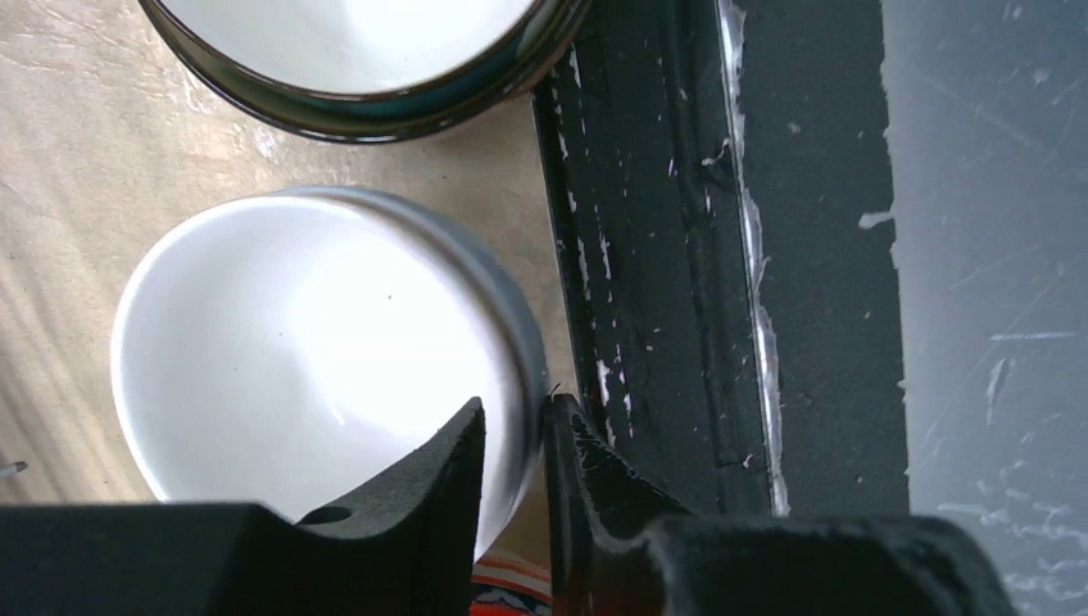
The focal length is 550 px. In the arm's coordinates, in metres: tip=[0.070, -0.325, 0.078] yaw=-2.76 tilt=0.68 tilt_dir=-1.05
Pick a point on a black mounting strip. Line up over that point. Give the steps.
Black mounting strip: at (719, 257)
Spot straight below the gripper: (523, 406)
Error right in the picture ≈ 0.061 m
Error up in the picture ≈ 0.037 m
Picture right, in the arm's axes = (cos(yaw), sin(yaw)) = (cos(-2.76), sin(-2.76)) = (-0.928, -0.372)
Picture up, in the arm's axes = (-sin(yaw), cos(yaw)) = (0.372, -0.928)
Move = error right × picture right + error up × picture up = 0.061 × (-0.928, -0.372) + 0.037 × (0.372, -0.928) = (-0.043, -0.057) m
Target = tip + move = (0.070, -0.325) + (-0.043, -0.057) = (0.027, -0.382) m
Distance to move = √((-0.043)² + (-0.057)²) = 0.071 m
Lined up already (within 0.02 m)? 0.071 ≥ 0.02, so no
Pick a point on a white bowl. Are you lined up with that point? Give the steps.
White bowl: at (308, 347)
Spot straight below the gripper: (523, 406)
Error right in the picture ≈ -0.072 m
Error up in the picture ≈ 0.009 m
Picture right, in the arm's axes = (cos(yaw), sin(yaw)) = (cos(-2.76), sin(-2.76)) = (-0.928, -0.372)
Picture up, in the arm's axes = (-sin(yaw), cos(yaw)) = (0.372, -0.928)
Move = error right × picture right + error up × picture up = -0.072 × (-0.928, -0.372) + 0.009 × (0.372, -0.928) = (0.070, 0.018) m
Target = tip + move = (0.070, -0.325) + (0.070, 0.018) = (0.140, -0.307) m
Distance to move = √(0.070² + 0.018²) = 0.072 m
Lined up (within 0.02 m)? 0.072 ≥ 0.02, so no
